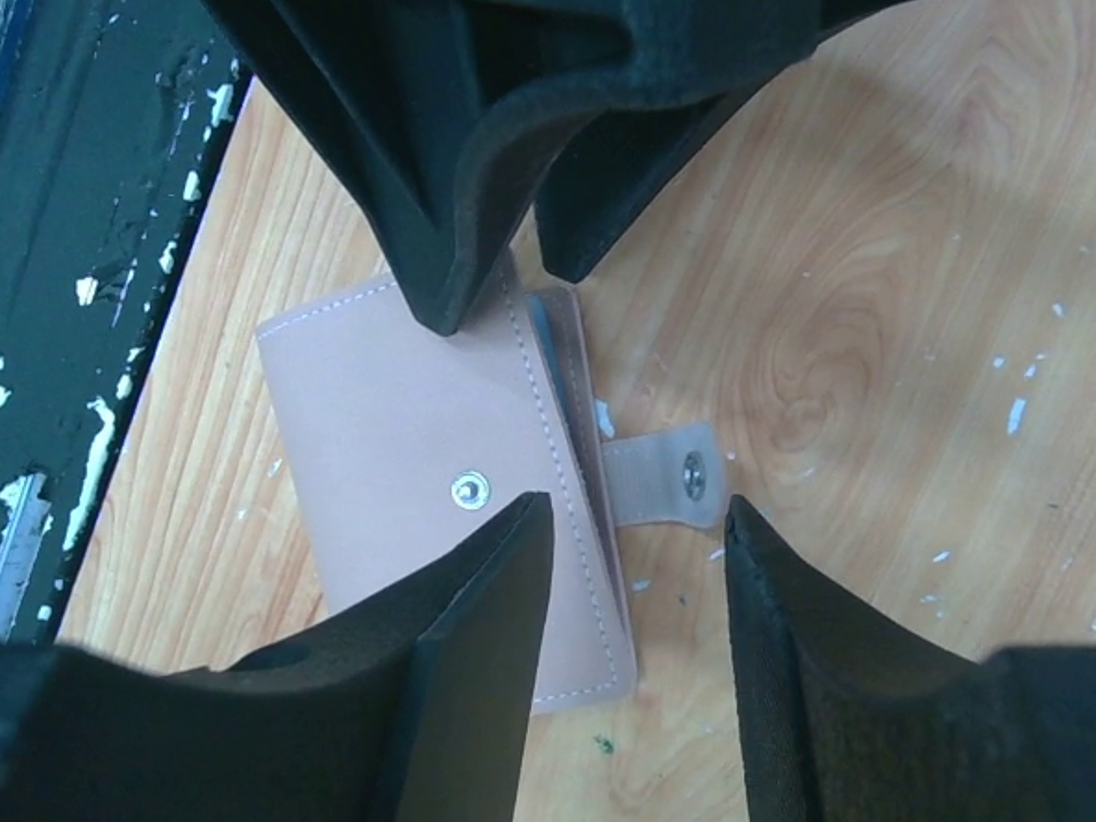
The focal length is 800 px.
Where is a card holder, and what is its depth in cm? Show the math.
Location: (432, 424)
Endpoints: (311, 539), (712, 428)
Size in the image = √((712 - 311)² + (539 - 428)²) = 416 px
Actual size ≈ 10.0 cm
Distance from the camera = focal length × actual size / size in the image = 800 × 10.0 / 416 = 19.2 cm
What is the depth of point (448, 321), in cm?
16.0
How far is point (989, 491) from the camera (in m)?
0.191
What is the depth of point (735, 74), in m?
0.067
